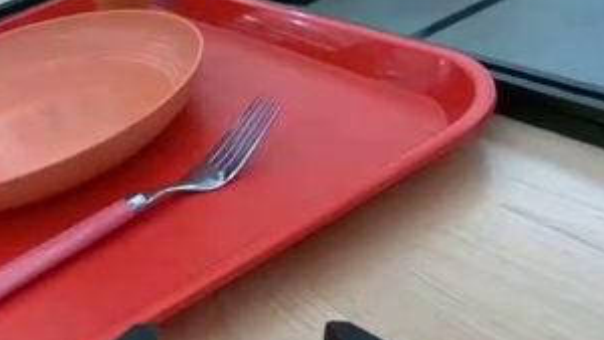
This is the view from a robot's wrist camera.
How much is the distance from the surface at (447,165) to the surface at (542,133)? about 0.051 meters
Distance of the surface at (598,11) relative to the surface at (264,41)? about 2.356 meters
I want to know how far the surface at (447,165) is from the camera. about 0.338 meters
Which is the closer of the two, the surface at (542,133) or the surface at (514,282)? the surface at (514,282)
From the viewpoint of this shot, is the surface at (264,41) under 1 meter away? yes
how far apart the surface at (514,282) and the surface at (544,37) about 2.346 meters
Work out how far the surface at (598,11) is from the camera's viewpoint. about 2.561 meters
